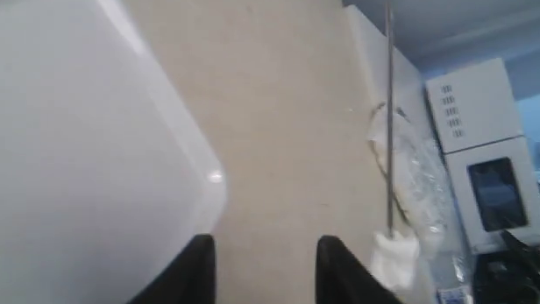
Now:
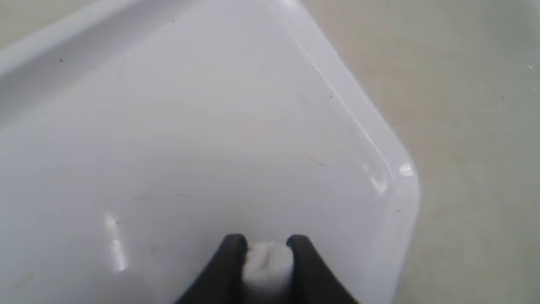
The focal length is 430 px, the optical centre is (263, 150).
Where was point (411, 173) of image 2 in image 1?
[220, 180]
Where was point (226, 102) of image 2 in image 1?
[34, 92]
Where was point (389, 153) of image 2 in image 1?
[202, 161]
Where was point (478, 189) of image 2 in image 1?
[286, 204]
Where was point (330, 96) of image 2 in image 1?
[150, 105]
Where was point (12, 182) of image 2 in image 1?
out of view
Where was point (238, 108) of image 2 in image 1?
[46, 99]
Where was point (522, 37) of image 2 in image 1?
[343, 86]
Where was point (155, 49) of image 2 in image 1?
out of view
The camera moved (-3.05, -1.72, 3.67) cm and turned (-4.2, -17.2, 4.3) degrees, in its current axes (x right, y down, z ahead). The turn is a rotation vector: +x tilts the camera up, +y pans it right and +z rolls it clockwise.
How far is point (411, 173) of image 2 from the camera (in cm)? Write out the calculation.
In image 1: (220, 180)
Lens distortion: small
Corrected for the turn = (220, 180) rotated by (4.2, 17.2, -4.3) degrees = (352, 147)
Shift in x = 352 − 411 = -59 px
Pixels from centre = 352 − 263 = 89 px
Depth = (focal length × move right − pixels from centre × move ahead) ÷ shift = (430 × (-3.05) − 89 × 3.67) ÷ (-59) = (-1311.5 − 326.63) ÷ (-59) = -1638.13 ÷ (-59) = 27.8 cm
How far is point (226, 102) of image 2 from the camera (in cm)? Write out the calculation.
In image 1: (34, 92)
Lens distortion: small
Corrected for the turn = (34, 92) rotated by (4.2, 17.2, -4.3) degrees = (175, 78)
Shift in x = 175 − 226 = -51 px
Pixels from centre = 175 − 263 = -88 px
Depth = (focal length × move right − pixels from centre × move ahead) ÷ shift = (430 × (-3.05) − (-88) × 3.67) ÷ (-51) = (-1311.5 − (-322.96)) ÷ (-51) = -988.54 ÷ (-51) = 19.4 cm
